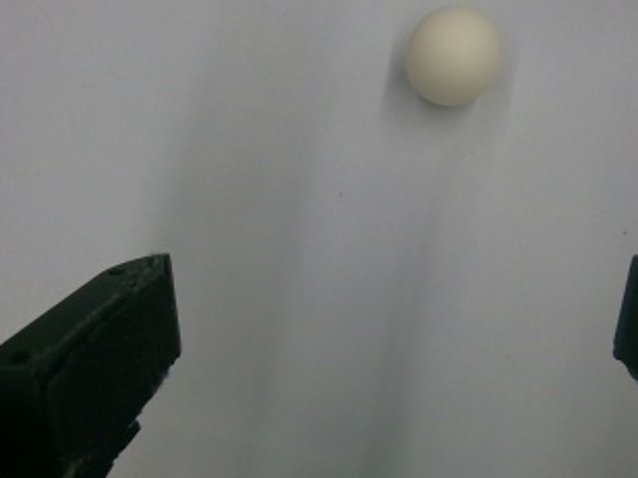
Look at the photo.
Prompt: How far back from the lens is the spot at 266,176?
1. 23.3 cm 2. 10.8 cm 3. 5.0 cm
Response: 1

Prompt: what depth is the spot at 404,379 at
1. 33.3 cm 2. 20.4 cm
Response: 2

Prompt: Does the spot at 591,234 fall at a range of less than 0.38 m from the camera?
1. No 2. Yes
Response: 2

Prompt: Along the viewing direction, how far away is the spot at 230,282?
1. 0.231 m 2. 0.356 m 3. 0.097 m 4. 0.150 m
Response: 1

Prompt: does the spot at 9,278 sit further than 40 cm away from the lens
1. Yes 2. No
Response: 2

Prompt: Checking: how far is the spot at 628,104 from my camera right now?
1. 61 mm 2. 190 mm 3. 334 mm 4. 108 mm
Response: 2

